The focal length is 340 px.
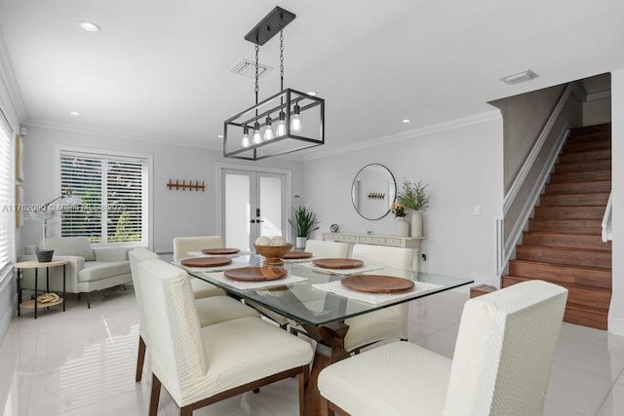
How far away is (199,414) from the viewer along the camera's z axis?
181cm

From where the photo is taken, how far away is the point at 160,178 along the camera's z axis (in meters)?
5.24

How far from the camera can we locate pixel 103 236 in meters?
4.85

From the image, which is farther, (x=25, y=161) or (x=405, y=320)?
(x=25, y=161)

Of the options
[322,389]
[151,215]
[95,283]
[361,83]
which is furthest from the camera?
[151,215]

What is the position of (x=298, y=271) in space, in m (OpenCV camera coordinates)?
(-0.08, 0.39, 2.10)

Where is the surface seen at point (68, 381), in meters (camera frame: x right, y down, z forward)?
(-1.53, 1.09, 2.15)

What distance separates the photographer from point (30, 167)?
14.1ft

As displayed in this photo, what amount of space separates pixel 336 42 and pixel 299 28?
31 cm

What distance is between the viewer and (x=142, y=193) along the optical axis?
5.16 m

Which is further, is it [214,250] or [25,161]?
[25,161]

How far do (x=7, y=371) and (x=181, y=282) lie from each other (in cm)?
203

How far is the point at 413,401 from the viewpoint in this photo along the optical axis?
1065 millimetres

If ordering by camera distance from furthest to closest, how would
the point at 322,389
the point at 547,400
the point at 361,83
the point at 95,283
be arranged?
the point at 95,283 → the point at 361,83 → the point at 547,400 → the point at 322,389

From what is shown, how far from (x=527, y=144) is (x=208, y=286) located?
4.34 meters

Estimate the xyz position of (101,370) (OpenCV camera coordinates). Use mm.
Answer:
(-1408, 1091, 2301)

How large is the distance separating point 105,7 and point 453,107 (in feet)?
11.1

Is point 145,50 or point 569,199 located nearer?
point 145,50

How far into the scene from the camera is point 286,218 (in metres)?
6.67

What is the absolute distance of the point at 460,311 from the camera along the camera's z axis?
11.8 feet

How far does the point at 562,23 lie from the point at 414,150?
2.76 metres

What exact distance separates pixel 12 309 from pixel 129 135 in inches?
102

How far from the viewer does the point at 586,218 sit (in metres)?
4.04
